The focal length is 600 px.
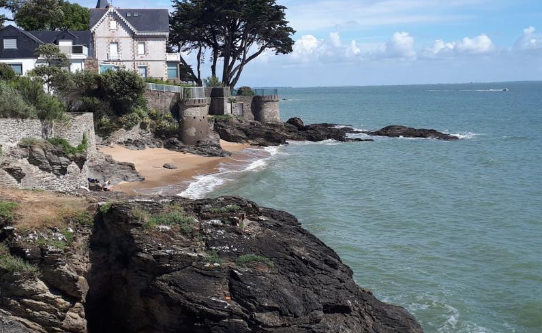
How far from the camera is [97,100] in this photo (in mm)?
41021

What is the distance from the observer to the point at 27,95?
25.8 metres

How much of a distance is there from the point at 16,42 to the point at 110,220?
3485 centimetres

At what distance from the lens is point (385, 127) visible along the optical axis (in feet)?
213

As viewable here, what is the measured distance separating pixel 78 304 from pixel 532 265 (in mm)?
14943

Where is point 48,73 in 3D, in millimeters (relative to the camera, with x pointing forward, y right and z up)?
(32714, -12169, 5066)

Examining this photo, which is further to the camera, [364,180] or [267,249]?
[364,180]

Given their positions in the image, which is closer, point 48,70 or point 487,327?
point 487,327

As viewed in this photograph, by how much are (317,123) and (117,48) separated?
27634 millimetres

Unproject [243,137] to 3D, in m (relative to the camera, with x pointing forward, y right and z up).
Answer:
(52.20, -2.44, 2.48)

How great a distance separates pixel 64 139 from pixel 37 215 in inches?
552

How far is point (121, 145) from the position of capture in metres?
40.7

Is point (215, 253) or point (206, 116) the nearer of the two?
point (215, 253)

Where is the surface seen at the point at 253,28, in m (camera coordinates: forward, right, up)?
(57.82, -1.71, 13.16)

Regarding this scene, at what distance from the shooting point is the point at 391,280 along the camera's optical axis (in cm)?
1857

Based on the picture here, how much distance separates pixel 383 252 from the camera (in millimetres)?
21423

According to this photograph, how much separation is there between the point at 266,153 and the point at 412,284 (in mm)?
30607

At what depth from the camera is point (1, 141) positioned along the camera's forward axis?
73.3 feet

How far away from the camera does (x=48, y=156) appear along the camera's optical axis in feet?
79.7

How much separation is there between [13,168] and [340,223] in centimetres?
1321

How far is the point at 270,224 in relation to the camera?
46.8 ft

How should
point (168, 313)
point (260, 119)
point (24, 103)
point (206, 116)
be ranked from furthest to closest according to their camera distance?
point (260, 119)
point (206, 116)
point (24, 103)
point (168, 313)

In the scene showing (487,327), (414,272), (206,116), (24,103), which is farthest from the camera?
(206,116)
